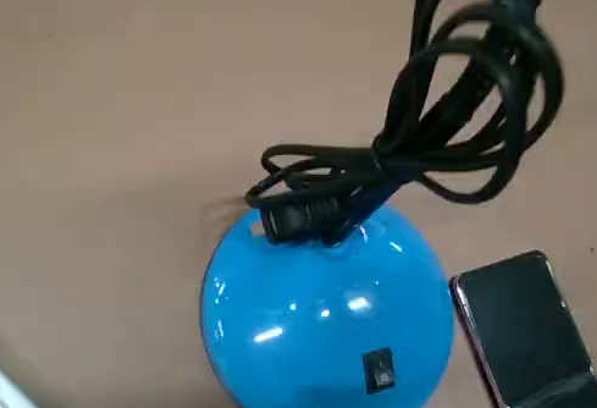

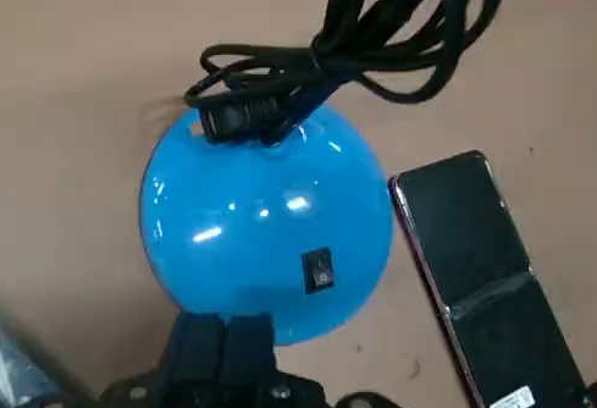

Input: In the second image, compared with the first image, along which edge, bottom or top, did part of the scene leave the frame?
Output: Top
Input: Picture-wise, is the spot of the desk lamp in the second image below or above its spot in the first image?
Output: Above
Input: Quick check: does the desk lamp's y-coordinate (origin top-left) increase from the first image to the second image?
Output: No
